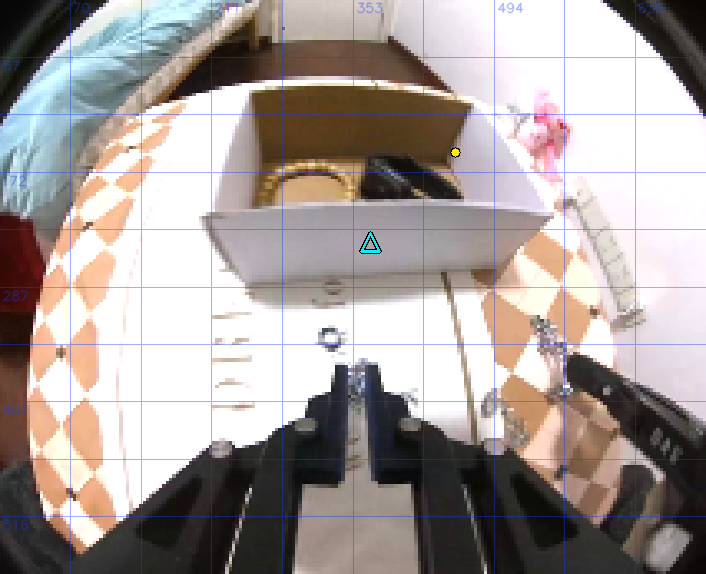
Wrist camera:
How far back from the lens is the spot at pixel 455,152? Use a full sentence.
Relative to the camera, the spot at pixel 455,152 sits at a depth of 210 mm.
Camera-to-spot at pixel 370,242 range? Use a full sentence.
The spot at pixel 370,242 appears at a camera distance of 134 mm.
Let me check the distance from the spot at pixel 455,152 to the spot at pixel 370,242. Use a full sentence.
A string stretched from the spot at pixel 455,152 to the spot at pixel 370,242 would measure 147 mm.
